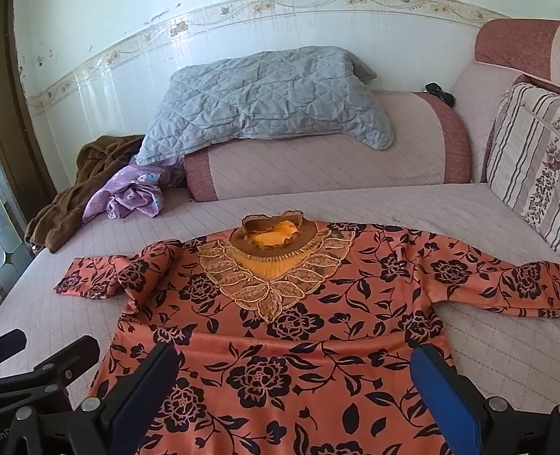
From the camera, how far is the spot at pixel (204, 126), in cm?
63

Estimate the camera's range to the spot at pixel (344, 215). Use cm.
54

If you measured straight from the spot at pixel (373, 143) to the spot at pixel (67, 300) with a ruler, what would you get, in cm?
77

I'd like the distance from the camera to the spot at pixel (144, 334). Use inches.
13

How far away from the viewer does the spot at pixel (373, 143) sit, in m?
0.62

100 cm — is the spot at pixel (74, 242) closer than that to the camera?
Yes

